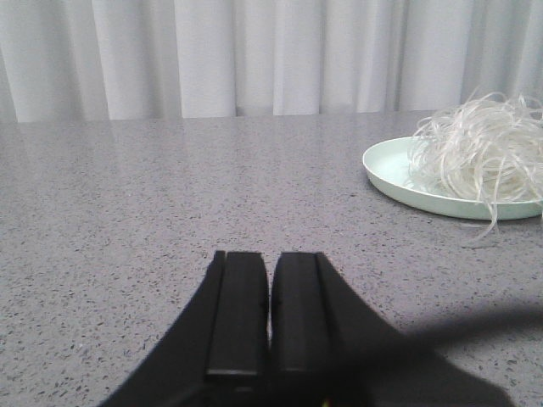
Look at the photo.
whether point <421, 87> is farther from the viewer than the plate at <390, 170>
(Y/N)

Y.

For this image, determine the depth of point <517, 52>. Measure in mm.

Roughly 697 mm from the viewpoint.

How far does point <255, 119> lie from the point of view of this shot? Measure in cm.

Maybe 69.2 cm.

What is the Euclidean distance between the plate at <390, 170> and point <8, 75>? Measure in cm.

roughly 61.2 cm

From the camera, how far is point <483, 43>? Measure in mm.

708 mm.

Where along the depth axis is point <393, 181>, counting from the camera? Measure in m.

Estimated at 0.409 m.

